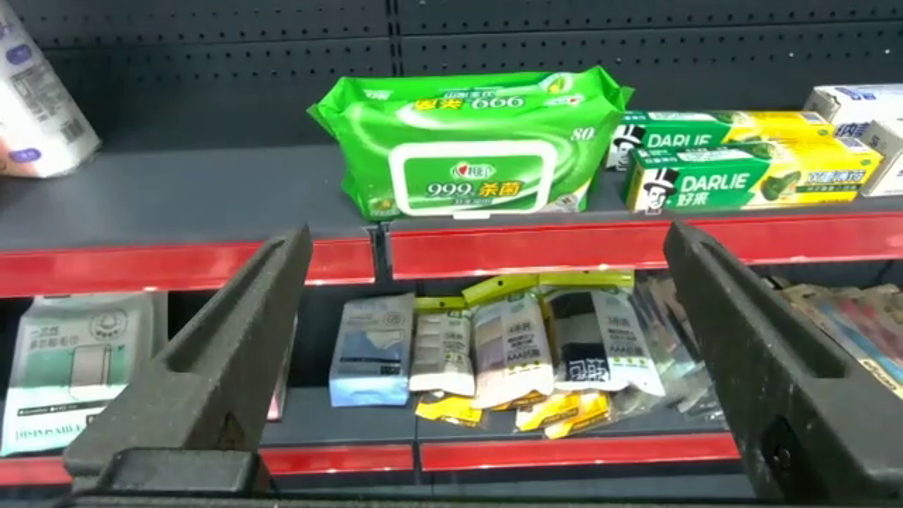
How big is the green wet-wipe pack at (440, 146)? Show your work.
Actual size: about 18.4 cm
Edges: (342, 150), (610, 140)
Apparent size = sqrt((610 - 342)^2 + (150 - 140)^2) = 268 px
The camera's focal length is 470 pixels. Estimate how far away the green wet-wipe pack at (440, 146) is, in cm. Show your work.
Depth = focal length * actual size / apparent size = 470 * 18.4 / 268 = 32.3 cm
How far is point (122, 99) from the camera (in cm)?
56.0
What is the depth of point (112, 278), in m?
0.385
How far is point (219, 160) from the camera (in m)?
0.467
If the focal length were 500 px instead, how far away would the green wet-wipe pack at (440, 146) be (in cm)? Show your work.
Depth = focal length * actual size / apparent size = 500 * 18.4 / 268 = 34.3 cm
